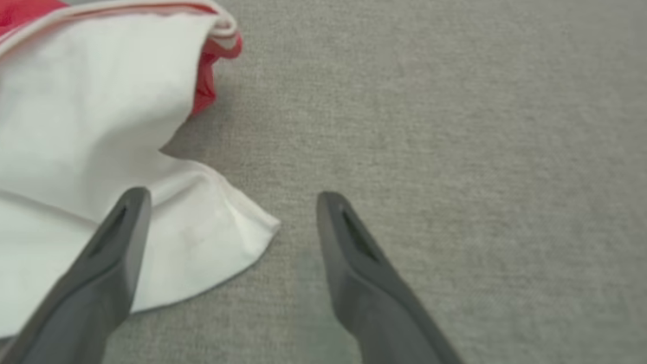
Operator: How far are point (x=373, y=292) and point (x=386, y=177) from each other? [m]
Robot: approx. 0.067 metres
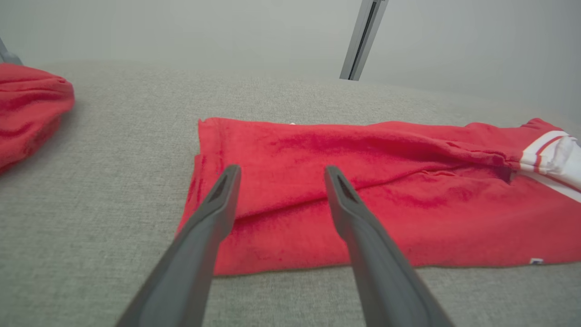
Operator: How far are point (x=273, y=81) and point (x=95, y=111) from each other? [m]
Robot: approx. 0.207 metres
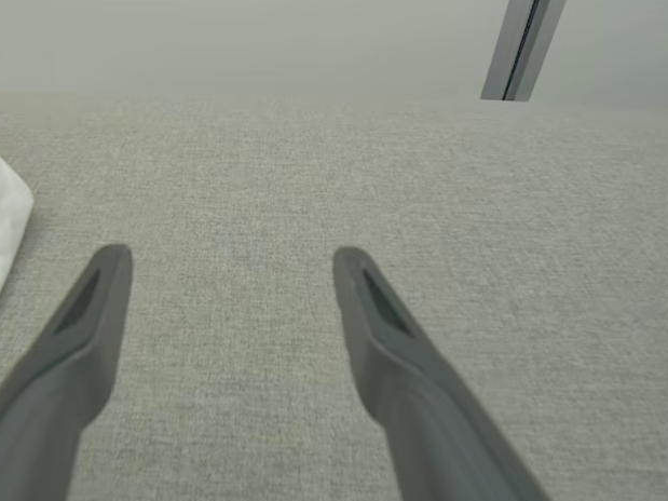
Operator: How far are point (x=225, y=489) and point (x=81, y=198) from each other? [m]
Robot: approx. 0.169 metres
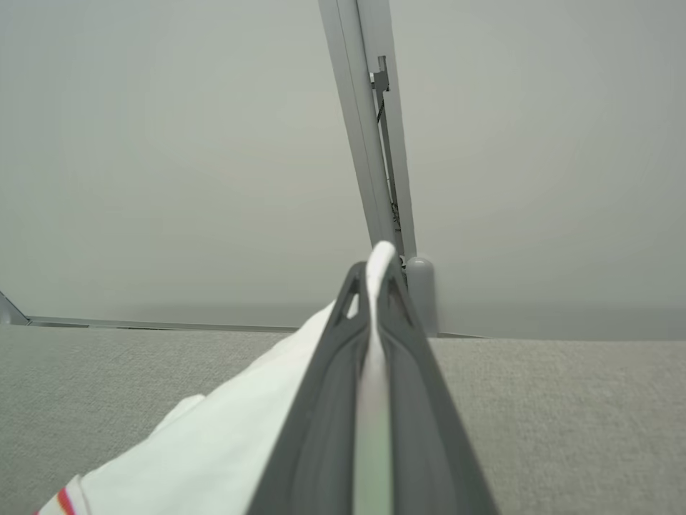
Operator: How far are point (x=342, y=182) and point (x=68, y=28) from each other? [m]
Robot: approx. 0.350 metres
